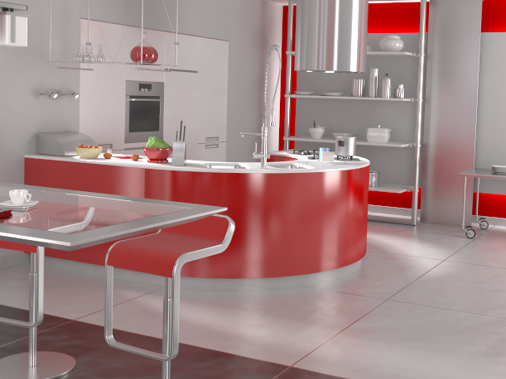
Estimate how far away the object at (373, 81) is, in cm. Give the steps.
Edges: (373, 67), (372, 97)
Physical span ≈ 34.3 cm
Span in pixels = √((373 − 372)² + (97 − 67)²) = 30 px
Focal length ≈ 730 px
Distance = focal length × physical span ÷ span in pixels = 730 × 34.3 ÷ 30 = 834.6 cm
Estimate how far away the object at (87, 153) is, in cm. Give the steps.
Edges: (76, 150), (101, 152)
Physical span ≈ 20.3 cm
Span in pixels = √((101 − 76)² + (152 − 150)²) = 25 px
Distance = focal length × physical span ÷ span in pixels = 730 × 20.3 ÷ 25 = 592.8 cm
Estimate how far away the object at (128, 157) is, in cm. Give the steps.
Edges: (111, 157), (141, 157)
Physical span ≈ 23.9 cm
Span in pixels = 141 − 111 = 30 px
Distance = focal length × physical span ÷ span in pixels = 730 × 23.9 ÷ 30 = 581.6 cm
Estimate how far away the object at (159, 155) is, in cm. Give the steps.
Edges: (142, 148), (172, 149)
Physical span ≈ 22.9 cm
Span in pixels = √((172 − 142)² + (149 − 148)²) = 30 px
Distance = focal length × physical span ÷ span in pixels = 730 × 22.9 ÷ 30 = 557.2 cm
